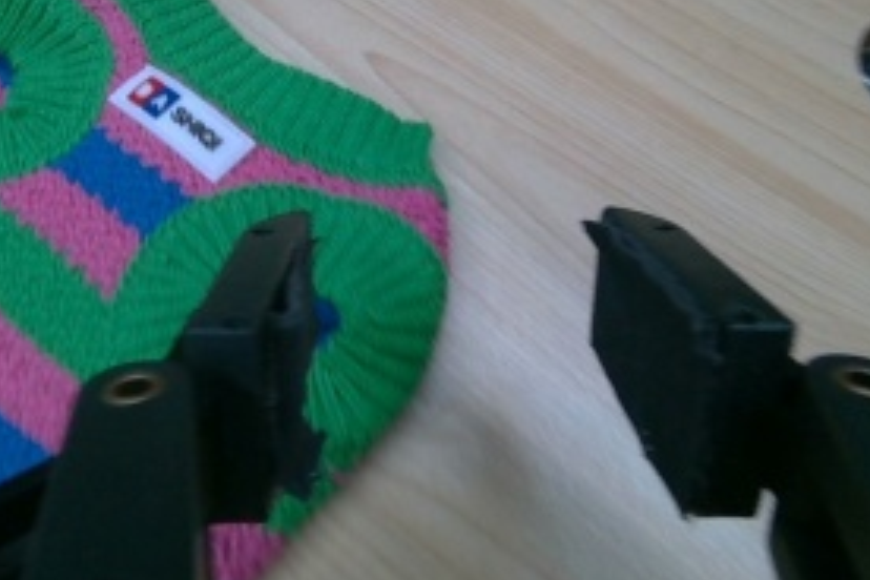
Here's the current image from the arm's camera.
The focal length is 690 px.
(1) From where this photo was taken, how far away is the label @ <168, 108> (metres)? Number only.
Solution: 0.17
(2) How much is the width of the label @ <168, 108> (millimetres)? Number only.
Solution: 14
